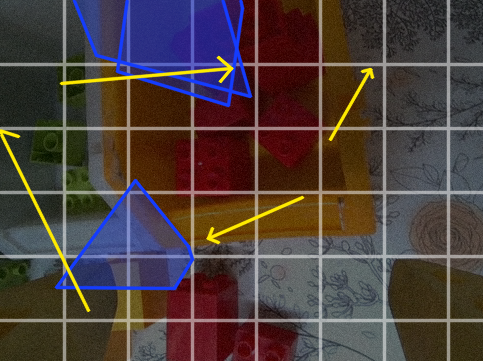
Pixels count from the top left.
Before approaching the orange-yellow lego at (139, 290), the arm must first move 6.4 centimeters to the left and 10.6 centimeters down.
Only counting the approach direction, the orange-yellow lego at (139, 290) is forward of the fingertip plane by 9.5 centimeters.
